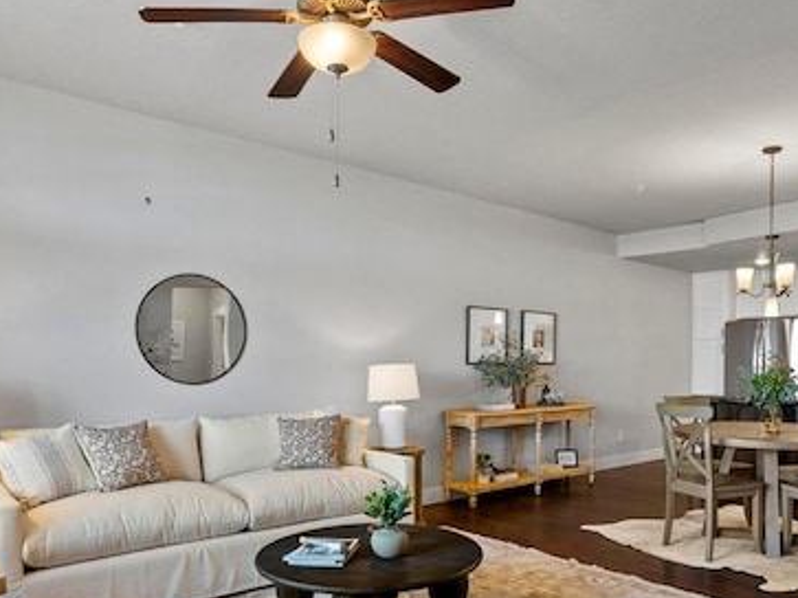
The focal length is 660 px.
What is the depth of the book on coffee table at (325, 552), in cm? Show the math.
Edge pixels: (285, 554), (353, 557)
Physical size ≈ 28.2 cm
Apparent size = sqrt((353 - 285)^2 + (557 - 554)^2) = 68 px
Distance from the camera = focal length * physical size / apparent size = 660 * 28.2 / 68 = 273.7 cm
